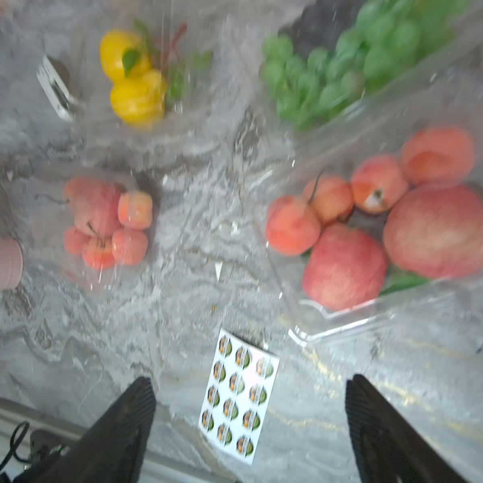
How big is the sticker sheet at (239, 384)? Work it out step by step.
True size ≈ 12.4 cm
Edges: (223, 451), (249, 344)
Size in the image = √((249 − 223)² + (451 − 344)²) = 110 px
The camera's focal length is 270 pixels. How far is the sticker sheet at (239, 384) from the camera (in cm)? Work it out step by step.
Distance from the camera = focal length × true size / size in the image = 270 × 12.4 / 110 = 30.4 cm
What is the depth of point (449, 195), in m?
0.17
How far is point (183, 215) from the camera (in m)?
0.34
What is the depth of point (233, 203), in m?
0.32
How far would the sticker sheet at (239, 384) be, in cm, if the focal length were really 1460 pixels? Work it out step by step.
Distance from the camera = focal length × true size / size in the image = 1460 × 12.4 / 110 = 164.6 cm
